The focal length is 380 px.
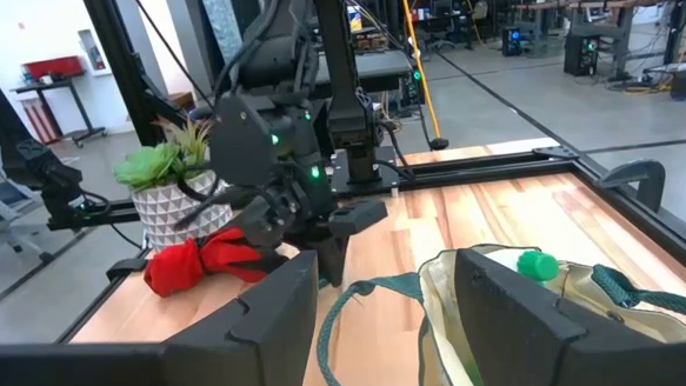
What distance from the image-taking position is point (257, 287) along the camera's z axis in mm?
77

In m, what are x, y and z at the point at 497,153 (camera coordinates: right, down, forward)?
(0.308, -0.079, 0.751)

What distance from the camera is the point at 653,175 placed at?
0.547 m

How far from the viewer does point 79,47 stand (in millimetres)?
4946

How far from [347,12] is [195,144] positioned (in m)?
0.306

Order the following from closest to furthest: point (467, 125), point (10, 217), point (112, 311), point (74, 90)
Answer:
point (112, 311) < point (10, 217) < point (467, 125) < point (74, 90)

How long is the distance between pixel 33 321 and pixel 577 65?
17.937 feet

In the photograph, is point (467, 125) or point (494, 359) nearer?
point (494, 359)

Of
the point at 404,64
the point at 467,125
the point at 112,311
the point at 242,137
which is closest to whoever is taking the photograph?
the point at 242,137

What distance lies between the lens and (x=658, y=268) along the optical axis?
0.413m

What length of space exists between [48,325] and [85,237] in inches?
40.11

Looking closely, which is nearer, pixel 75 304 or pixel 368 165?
pixel 368 165

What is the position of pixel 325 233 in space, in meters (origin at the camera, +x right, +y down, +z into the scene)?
(-0.018, 0.043, 0.405)

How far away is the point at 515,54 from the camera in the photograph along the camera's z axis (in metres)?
6.038

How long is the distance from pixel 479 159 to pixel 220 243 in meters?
0.492

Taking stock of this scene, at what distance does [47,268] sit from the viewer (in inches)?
93.92

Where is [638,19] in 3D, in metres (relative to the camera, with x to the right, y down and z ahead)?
(3.362, -1.975, 4.225)

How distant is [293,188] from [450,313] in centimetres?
19.5

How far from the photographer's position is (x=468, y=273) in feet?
0.309

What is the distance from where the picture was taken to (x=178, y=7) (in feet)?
15.866

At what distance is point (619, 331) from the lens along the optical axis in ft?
0.199

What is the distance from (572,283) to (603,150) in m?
2.983

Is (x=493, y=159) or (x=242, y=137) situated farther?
(x=493, y=159)
